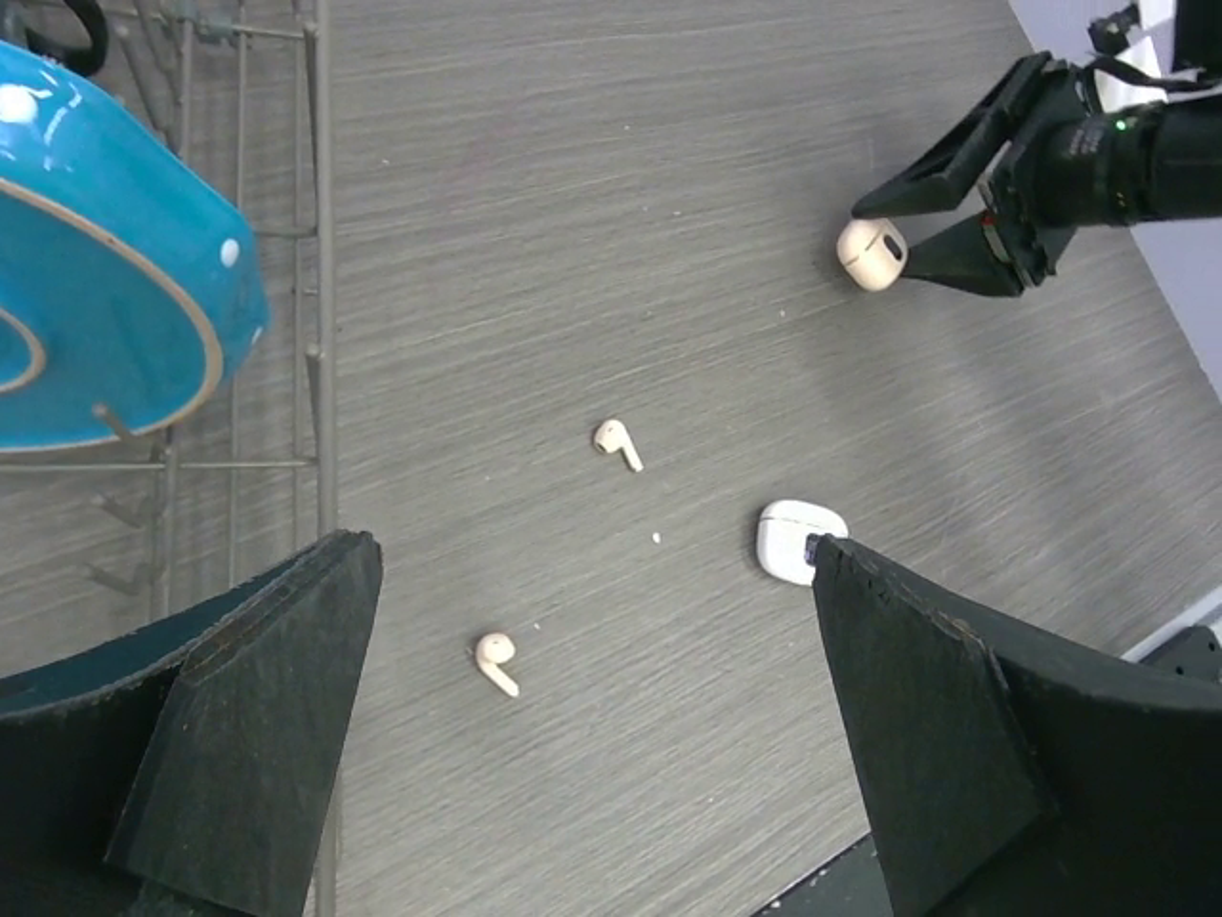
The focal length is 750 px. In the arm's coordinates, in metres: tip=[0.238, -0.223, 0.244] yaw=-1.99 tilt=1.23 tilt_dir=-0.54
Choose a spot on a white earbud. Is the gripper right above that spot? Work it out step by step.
White earbud: pixel (493, 650)
Spot straight below the gripper: (442, 649)
Error right in the image ≈ 0.022 m
Error up in the image ≈ 0.000 m
Image right, in the arm's axes = (cos(yaw), sin(yaw)) = (cos(-1.99), sin(-1.99)) = (-0.407, -0.913)
Image up, in the arm's axes = (-sin(yaw), cos(yaw)) = (0.913, -0.407)
Move = error right · image right + error up · image up = 0.022 · (-0.407, -0.913) + 0.000 · (0.913, -0.407) = (-0.009, -0.020) m
Goal = tip + move = (0.238, -0.223) + (-0.009, -0.020) = (0.229, -0.243) m
Length of the move = √((-0.009)² + (-0.020)²) = 0.022 m
Lined up (within 0.02 m)? 0.022 ≥ 0.02, so no
